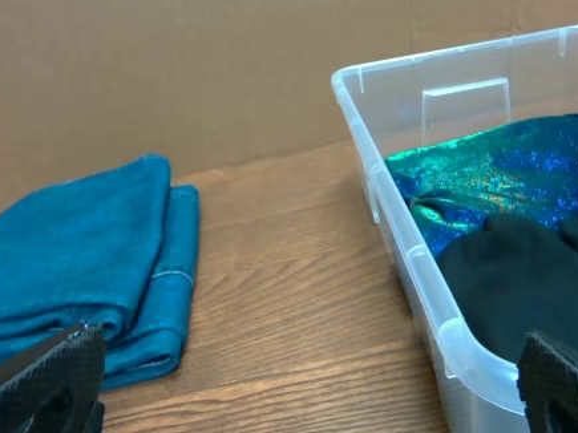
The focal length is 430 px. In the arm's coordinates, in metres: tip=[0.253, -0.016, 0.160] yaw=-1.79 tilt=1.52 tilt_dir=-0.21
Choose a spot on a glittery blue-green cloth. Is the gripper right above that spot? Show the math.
Glittery blue-green cloth: pixel (513, 169)
Going straight down, the gripper lands: below the picture
Offset right in the picture ≈ 0.160 m
Offset up in the picture ≈ 0.271 m
Picture right, in the arm's axes = (cos(yaw), sin(yaw)) = (cos(-1.79), sin(-1.79)) = (-0.217, -0.976)
Picture up, in the arm's axes = (-sin(yaw), cos(yaw)) = (0.976, -0.217)
Move = offset right · picture right + offset up · picture up = 0.160 · (-0.217, -0.976) + 0.271 · (0.976, -0.217) = (0.230, -0.215) m
Goal = tip + move = (0.253, -0.016) + (0.230, -0.215) = (0.483, -0.231) m
Length of the move = √(0.230² + (-0.215)²) = 0.315 m
Lined up (within 0.02 m)? 0.315 ≥ 0.02, so no
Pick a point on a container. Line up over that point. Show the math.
Container: pixel (419, 100)
Going straight down, the gripper lands: below the picture
Offset right in the picture ≈ 0.105 m
Offset up in the picture ≈ 0.389 m
Picture right, in the arm's axes = (cos(yaw), sin(yaw)) = (cos(-1.79), sin(-1.79)) = (-0.217, -0.976)
Picture up, in the arm's axes = (-sin(yaw), cos(yaw)) = (0.976, -0.217)
Move = offset right · picture right + offset up · picture up = 0.105 · (-0.217, -0.976) + 0.389 · (0.976, -0.217) = (0.357, -0.187) m
Goal = tip + move = (0.253, -0.016) + (0.357, -0.187) = (0.610, -0.203) m
Length of the move = √(0.357² + (-0.187)²) = 0.403 m
Lined up before the move (within 0.02 m)? 0.403 ≥ 0.02, so no
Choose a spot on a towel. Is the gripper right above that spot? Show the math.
Towel: pixel (83, 258)
Going straight down, the gripper lands: below the picture
Offset right in the picture ≈ -0.221 m
Offset up in the picture ≈ 0.234 m
Picture right, in the arm's axes = (cos(yaw), sin(yaw)) = (cos(-1.79), sin(-1.79)) = (-0.217, -0.976)
Picture up, in the arm's axes = (-sin(yaw), cos(yaw)) = (0.976, -0.217)
Move = offset right · picture right + offset up · picture up = -0.221 · (-0.217, -0.976) + 0.234 · (0.976, -0.217) = (0.276, 0.165) m
Goal = tip + move = (0.253, -0.016) + (0.276, 0.165) = (0.529, 0.149) m
Length of the move = √(0.276² + 0.165²) = 0.322 m
Lined up (within 0.02 m)? 0.322 ≥ 0.02, so no
